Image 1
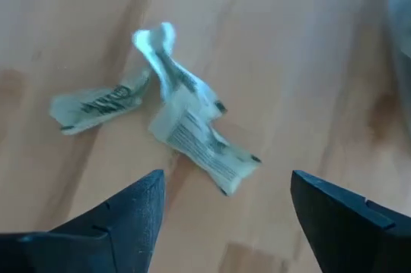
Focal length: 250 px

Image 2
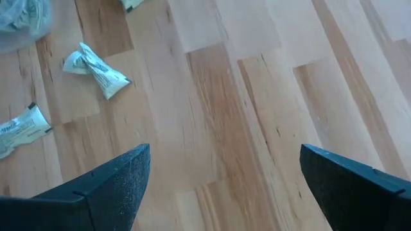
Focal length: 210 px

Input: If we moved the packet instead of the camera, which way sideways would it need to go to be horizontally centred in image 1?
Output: right
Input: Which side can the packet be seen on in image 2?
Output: left
